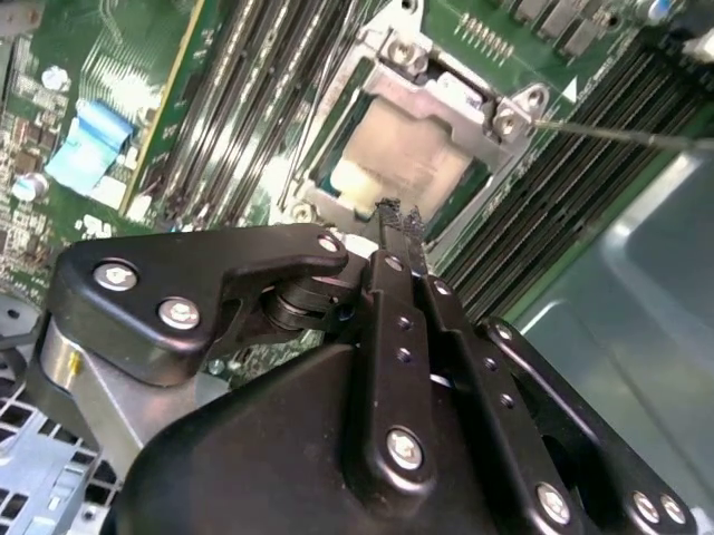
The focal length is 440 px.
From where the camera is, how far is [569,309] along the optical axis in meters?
0.187

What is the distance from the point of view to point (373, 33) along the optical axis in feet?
0.478

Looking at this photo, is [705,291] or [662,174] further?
[662,174]

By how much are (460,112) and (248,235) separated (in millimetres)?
95

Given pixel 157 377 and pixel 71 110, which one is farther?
pixel 71 110

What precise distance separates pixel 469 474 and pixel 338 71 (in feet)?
0.429

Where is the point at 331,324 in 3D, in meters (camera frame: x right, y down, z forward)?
(-0.006, 0.015, 0.115)

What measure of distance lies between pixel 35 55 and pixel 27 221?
6.8 centimetres

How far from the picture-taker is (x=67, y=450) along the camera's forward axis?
0.731ft

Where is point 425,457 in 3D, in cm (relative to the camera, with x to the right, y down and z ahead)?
(1.0, 2.7, 6.3)

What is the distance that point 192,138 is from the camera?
0.526 feet

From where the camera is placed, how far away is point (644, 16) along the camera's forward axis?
0.466 feet

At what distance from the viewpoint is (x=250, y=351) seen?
219 mm

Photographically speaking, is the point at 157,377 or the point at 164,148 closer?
the point at 157,377

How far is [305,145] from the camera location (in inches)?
6.46

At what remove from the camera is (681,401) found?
0.434ft

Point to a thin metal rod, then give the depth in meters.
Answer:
[625, 136], 0.164 meters

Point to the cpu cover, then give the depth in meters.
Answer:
[446,91], 0.151 meters

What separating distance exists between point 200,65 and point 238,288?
0.286ft
